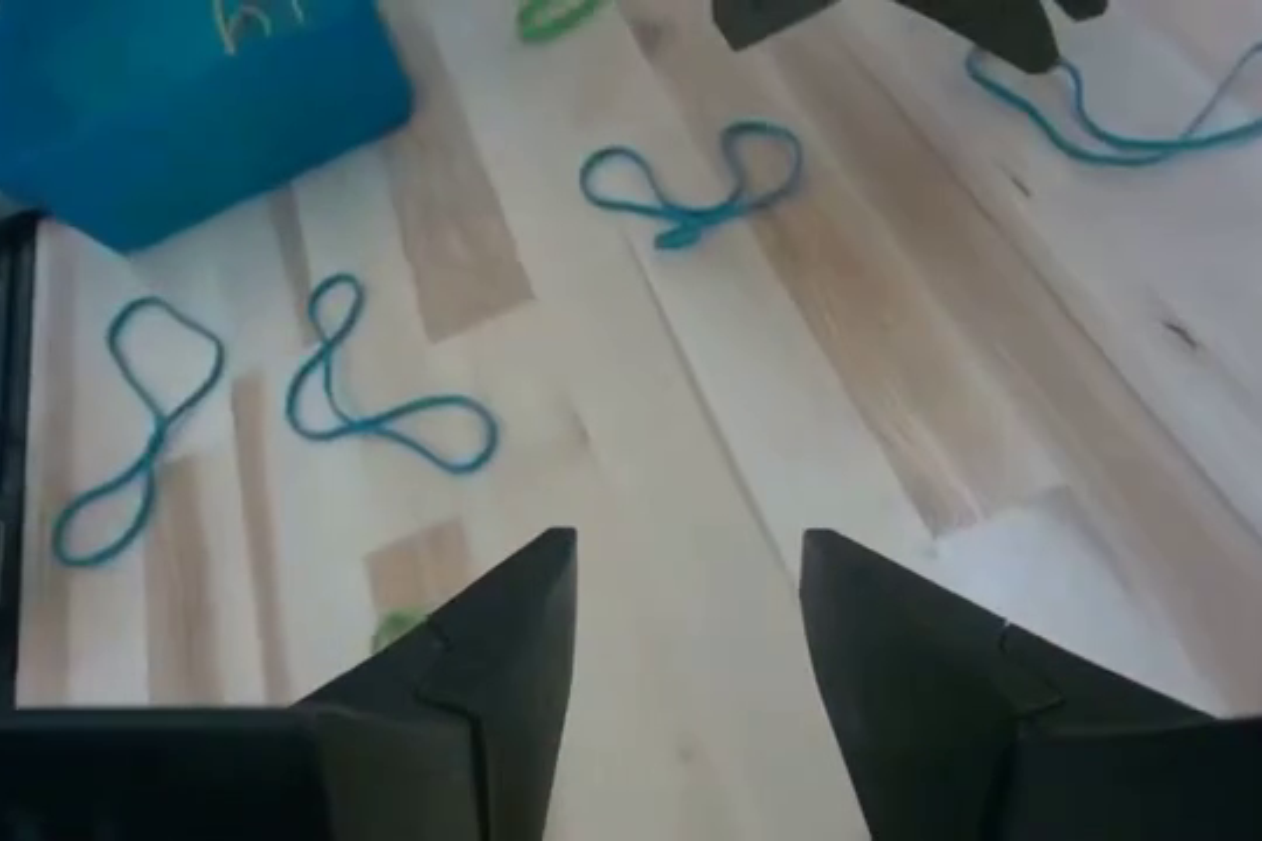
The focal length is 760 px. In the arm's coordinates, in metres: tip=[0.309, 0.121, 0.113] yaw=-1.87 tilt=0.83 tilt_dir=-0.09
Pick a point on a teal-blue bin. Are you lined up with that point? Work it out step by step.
Teal-blue bin: at (162, 103)
Going straight down, the gripper lands at: (755, 677)
Error right in the image ≈ -0.223 m
Error up in the image ≈ 0.221 m
Image right, in the arm's axes = (cos(yaw), sin(yaw)) = (cos(-1.87), sin(-1.87)) = (-0.295, -0.956)
Image up, in the arm's axes = (-sin(yaw), cos(yaw)) = (0.956, -0.295)
Move = error right × image right + error up × image up = -0.223 × (-0.295, -0.956) + 0.221 × (0.956, -0.295) = (0.277, 0.148) m
Target = tip + move = (0.309, 0.121) + (0.277, 0.148) = (0.586, 0.269) m
Length of the move = √(0.277² + 0.148²) = 0.314 m
Lined up (within 0.02 m)? 0.314 ≥ 0.02, so no
